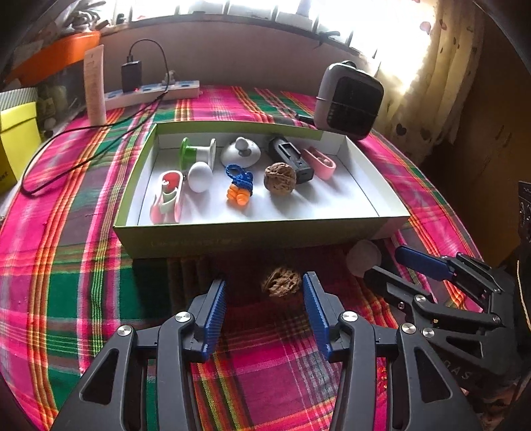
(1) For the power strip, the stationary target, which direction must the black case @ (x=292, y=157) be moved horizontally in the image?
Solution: left
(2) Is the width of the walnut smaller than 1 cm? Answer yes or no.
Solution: No
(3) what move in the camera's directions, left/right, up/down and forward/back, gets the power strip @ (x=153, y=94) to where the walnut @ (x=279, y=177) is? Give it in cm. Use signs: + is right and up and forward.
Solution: 23.3, -21.6, -12.8
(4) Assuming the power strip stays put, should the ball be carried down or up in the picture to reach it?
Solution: up
